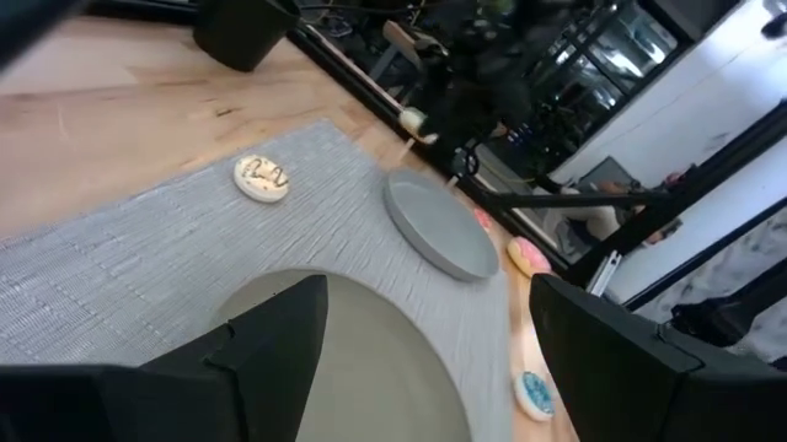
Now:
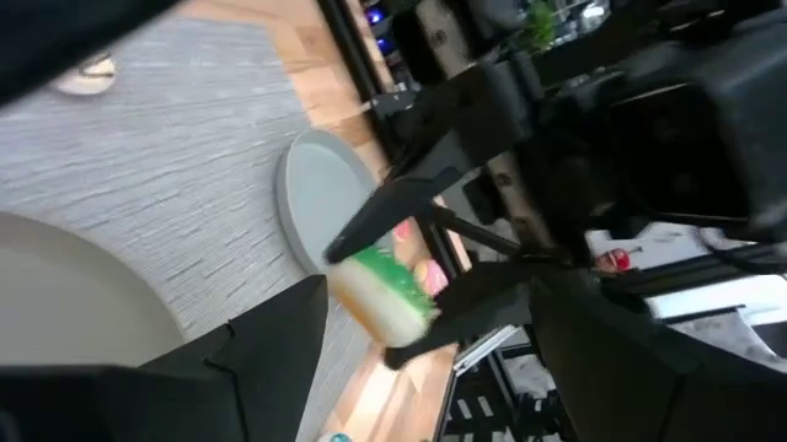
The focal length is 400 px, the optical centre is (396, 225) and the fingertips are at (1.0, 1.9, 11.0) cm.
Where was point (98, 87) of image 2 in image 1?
[285, 191]
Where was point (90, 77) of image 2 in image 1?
[280, 186]
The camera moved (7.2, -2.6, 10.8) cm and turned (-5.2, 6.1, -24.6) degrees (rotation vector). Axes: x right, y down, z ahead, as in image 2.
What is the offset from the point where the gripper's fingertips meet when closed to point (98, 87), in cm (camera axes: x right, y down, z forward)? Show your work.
In image 1: (285, 191)
Lens distortion: small
Without the rotation = (285, 191) rotated by (5.2, -6.1, 24.6) degrees = (270, 98)
Disparity in x = 270 - 98 = 172 px
Pixels from centre = 270 - 396 = -126 px
Depth = (focal length · move right - pixels from centre · move ahead) / disparity = (400 · 7.2 - (-126) · 10.8) / 172 = (2880 - (-1360.8)) / 172 = 4240.8 / 172 = 24.7 cm
Right of the camera ≈ -18.7 cm
Down from the camera ≈ -8.6 cm
From the fingertips = (right, down, depth) - fingertips = (-18.7, -8.6, 24.7) - (1.0, 1.9, 11.0) = (-19.7, -10.5, 13.7) cm
Between the fingers? no
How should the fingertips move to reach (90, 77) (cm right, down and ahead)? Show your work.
In image 1: (280, 186)
Lens distortion: small
Without the rotation = (280, 186) rotated by (5.2, -6.1, 24.6) degrees = (267, 91)
Disparity in x = 267 - 90 = 177 px
Pixels from centre = 267 - 396 = -129 px
Depth = (focal length · move right - pixels from centre · move ahead) / disparity = (400 · 7.2 - (-129) · 10.8) / 177 = (2880 - (-1393.2)) / 177 = 4273.2 / 177 = 24.1 cm
Right of the camera ≈ -18.7 cm
Down from the camera ≈ -9.0 cm
From the fingertips = (right, down, depth) - fingertips = (-18.7, -9.0, 24.1) - (1.0, 1.9, 11.0) = (-19.7, -10.9, 13.1) cm
Between the fingers? no
